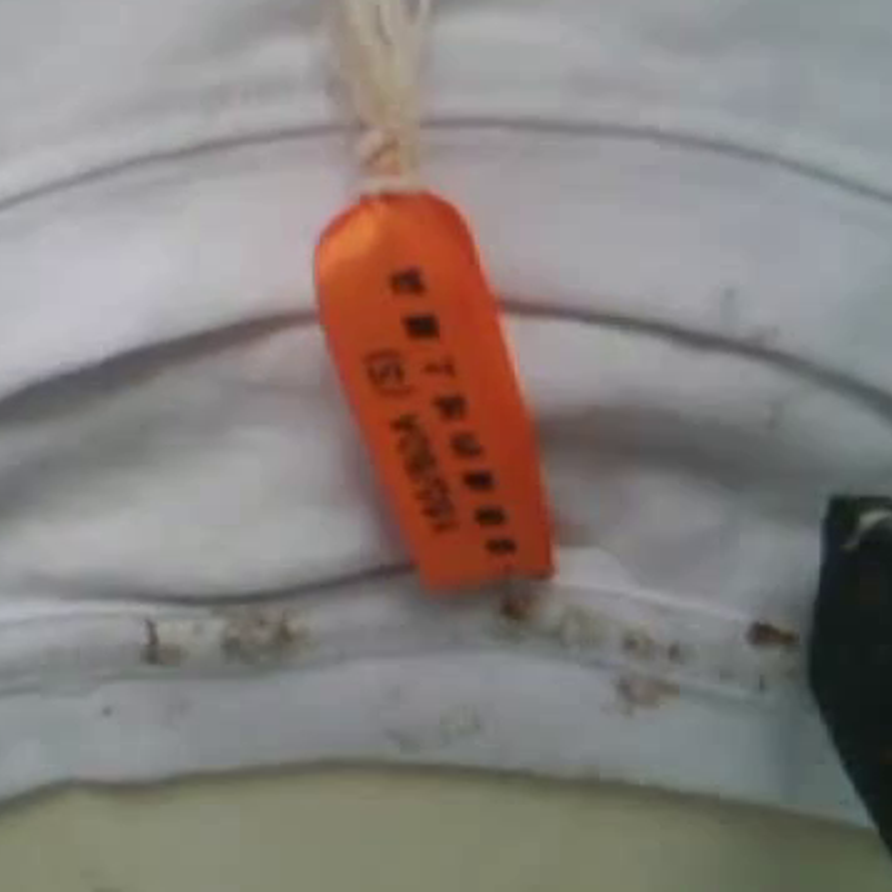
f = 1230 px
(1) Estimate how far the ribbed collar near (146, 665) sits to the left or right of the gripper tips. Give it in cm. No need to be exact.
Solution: Maybe 2 cm to the left.
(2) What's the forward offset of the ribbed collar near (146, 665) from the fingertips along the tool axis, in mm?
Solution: I'd say 10 mm.
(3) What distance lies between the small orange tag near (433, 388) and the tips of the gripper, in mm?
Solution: Around 26 mm to the small orange tag near (433, 388).
